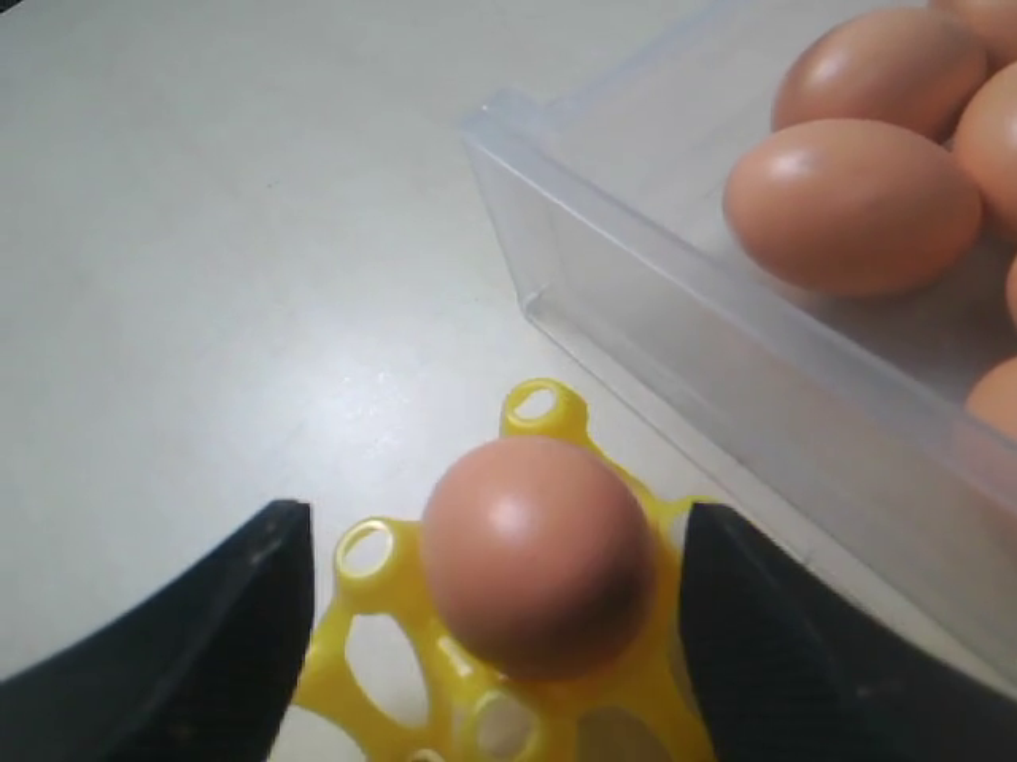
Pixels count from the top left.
Input: When the brown egg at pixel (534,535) is moved to the box at pixel (835,400), is the motion up or down in the image?
Output: up
Input: To get to the brown egg in this view, which way must the box at pixel (835,400) slide, left or right?
Output: left
Input: Considering only width, is the brown egg narrow enough to pass between fingers opened to 7 cm? Answer yes or no.
Output: yes
